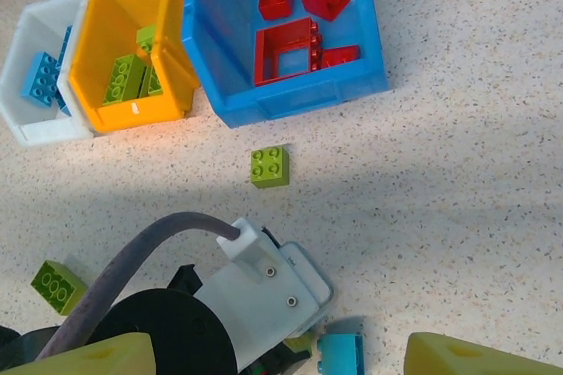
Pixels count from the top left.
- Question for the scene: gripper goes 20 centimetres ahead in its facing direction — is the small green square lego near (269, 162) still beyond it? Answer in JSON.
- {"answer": true}
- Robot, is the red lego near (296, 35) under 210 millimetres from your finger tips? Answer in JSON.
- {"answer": false}
